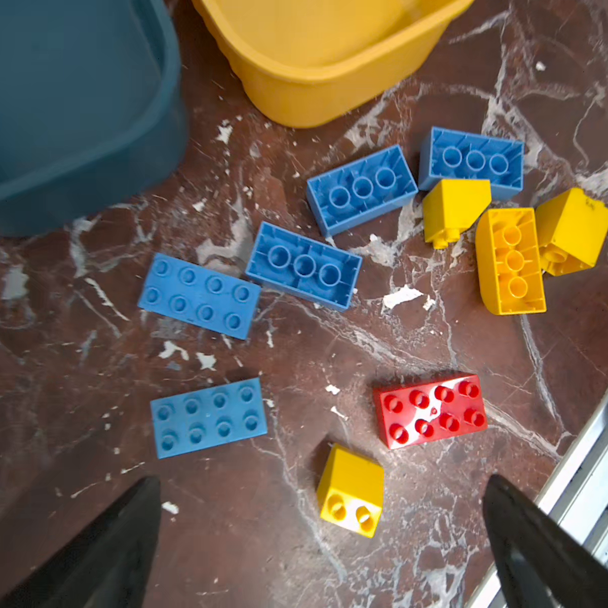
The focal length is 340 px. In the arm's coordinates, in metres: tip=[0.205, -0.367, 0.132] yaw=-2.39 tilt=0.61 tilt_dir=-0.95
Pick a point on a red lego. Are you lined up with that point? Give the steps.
Red lego: at (436, 410)
Spot straight below the gripper: (299, 417)
Gap right in the picture ≈ 0.083 m
Gap up in the picture ≈ 0.005 m
Picture right, in the arm's axes = (cos(yaw), sin(yaw)) = (cos(-2.39), sin(-2.39)) = (-0.731, -0.683)
Picture up, in the arm's axes = (-sin(yaw), cos(yaw)) = (0.683, -0.731)
Move = gap right × picture right + gap up × picture up = 0.083 × (-0.731, -0.683) + 0.005 × (0.683, -0.731) = (-0.057, -0.060) m
Target = tip + move = (0.205, -0.367) + (-0.057, -0.060) = (0.148, -0.427) m
Length of the move = √((-0.057)² + (-0.060)²) = 0.083 m
Lined up (within 0.02 m)? 0.083 ≥ 0.02, so no
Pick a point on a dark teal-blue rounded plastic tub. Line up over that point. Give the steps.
Dark teal-blue rounded plastic tub: at (10, 108)
Spot straight below the gripper: (299, 417)
Gap right in the picture ≈ -0.182 m
Gap up in the picture ≈ 0.181 m
Picture right, in the arm's axes = (cos(yaw), sin(yaw)) = (cos(-2.39), sin(-2.39)) = (-0.731, -0.683)
Picture up, in the arm's axes = (-sin(yaw), cos(yaw)) = (0.683, -0.731)
Move = gap right × picture right + gap up × picture up = -0.182 × (-0.731, -0.683) + 0.181 × (0.683, -0.731) = (0.257, -0.008) m
Target = tip + move = (0.205, -0.367) + (0.257, -0.008) = (0.462, -0.375) m
Length of the move = √(0.257² + (-0.008)²) = 0.257 m
Lined up already (within 0.02 m)? 0.257 ≥ 0.02, so no
